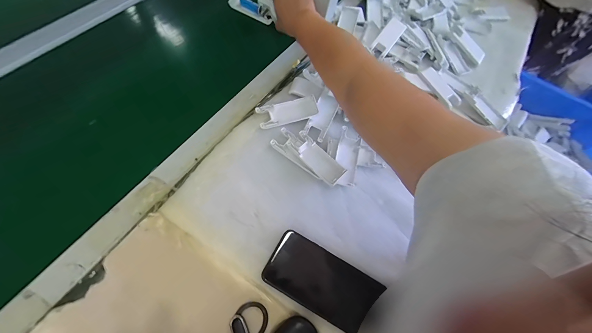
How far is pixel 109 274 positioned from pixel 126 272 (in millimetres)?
19

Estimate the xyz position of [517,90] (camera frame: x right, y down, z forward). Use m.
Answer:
(0.490, -0.169, 0.570)

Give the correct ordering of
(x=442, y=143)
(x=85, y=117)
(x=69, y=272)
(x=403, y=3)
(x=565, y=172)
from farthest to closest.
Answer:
(x=403, y=3) > (x=85, y=117) > (x=69, y=272) > (x=442, y=143) > (x=565, y=172)

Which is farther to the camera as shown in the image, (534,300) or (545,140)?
(545,140)

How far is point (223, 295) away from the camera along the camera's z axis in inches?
13.38

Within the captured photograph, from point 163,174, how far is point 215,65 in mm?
307

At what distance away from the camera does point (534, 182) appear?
0.582ft

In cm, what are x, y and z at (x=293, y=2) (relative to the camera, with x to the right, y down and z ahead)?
(-0.4, -27.7, 43.3)

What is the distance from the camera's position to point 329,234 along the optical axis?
385 millimetres

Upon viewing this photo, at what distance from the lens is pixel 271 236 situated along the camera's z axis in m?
0.371

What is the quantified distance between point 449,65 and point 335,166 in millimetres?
383

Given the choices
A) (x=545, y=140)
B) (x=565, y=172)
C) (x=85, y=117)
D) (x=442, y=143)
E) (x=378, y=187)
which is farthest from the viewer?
(x=545, y=140)

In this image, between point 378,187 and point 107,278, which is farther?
point 378,187

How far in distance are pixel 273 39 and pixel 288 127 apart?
0.711 feet

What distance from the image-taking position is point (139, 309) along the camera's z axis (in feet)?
1.038

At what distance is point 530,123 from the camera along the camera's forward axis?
0.701 meters

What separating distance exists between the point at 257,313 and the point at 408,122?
0.298 m

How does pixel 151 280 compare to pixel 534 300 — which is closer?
pixel 534 300

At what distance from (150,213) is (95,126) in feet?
0.961

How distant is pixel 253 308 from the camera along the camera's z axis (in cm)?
33.3

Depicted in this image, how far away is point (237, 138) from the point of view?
0.418 meters

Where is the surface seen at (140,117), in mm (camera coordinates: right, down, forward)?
(-334, -105, 553)

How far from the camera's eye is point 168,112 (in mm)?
567
